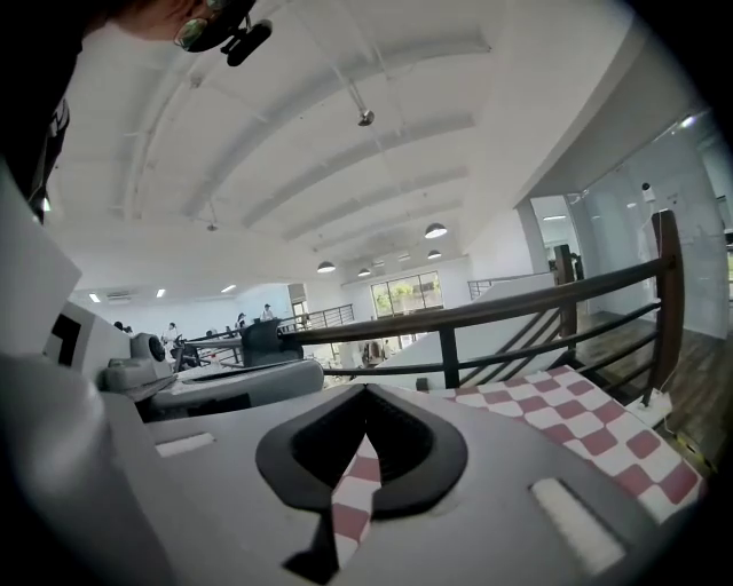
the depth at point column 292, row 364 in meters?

About 0.11 m

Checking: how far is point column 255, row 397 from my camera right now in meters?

About 0.07 m

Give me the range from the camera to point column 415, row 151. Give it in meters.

About 2.46 m

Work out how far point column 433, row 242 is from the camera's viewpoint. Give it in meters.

About 5.11 m

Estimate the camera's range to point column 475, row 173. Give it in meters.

About 2.64 m

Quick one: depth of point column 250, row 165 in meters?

About 2.00 m

